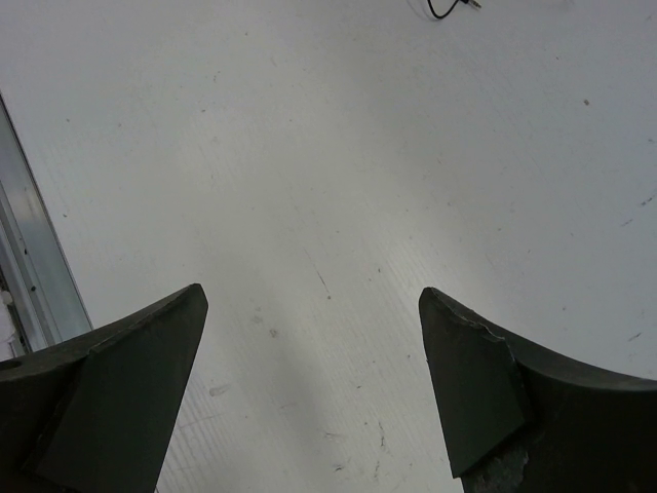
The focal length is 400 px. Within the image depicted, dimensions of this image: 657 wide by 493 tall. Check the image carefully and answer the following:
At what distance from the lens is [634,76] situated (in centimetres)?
41.2

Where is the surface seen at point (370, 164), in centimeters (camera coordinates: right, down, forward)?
(3.4, -7.3, 33.5)

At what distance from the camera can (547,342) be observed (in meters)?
0.311

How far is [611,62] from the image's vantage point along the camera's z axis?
41.4 centimetres

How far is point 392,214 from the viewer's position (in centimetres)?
32.5

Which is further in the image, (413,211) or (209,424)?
(413,211)

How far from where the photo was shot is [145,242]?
0.948 feet

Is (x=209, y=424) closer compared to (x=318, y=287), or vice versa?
(x=209, y=424)

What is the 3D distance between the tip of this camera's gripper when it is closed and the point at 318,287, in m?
0.149

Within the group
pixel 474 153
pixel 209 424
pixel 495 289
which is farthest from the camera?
pixel 474 153

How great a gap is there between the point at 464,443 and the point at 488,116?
0.335 metres

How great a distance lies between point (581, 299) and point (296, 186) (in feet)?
0.823

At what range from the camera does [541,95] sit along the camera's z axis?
38.7 cm

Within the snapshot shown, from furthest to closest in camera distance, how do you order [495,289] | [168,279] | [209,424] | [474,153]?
[474,153]
[495,289]
[168,279]
[209,424]

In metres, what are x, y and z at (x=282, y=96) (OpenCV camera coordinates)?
(-0.039, -0.134, 0.343)

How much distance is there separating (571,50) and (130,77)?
0.426 metres

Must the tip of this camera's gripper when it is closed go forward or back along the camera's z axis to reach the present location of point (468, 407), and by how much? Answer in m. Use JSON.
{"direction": "back", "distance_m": 0.046}

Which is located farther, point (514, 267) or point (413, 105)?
point (413, 105)

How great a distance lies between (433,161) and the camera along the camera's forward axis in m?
0.345

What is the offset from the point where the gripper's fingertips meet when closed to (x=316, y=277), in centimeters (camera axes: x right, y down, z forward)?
(-0.3, 0.2, 15.0)

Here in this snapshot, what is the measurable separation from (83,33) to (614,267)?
0.491 m

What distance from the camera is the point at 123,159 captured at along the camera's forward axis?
305 millimetres

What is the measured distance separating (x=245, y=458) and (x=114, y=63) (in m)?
0.323

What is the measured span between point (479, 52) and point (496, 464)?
1.324 feet

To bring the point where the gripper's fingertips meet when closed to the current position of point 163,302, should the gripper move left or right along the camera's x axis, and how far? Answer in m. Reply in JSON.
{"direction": "left", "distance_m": 0.044}

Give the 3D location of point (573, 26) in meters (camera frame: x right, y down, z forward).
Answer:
(0.259, -0.240, 0.421)

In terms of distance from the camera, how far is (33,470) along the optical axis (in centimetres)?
6.6
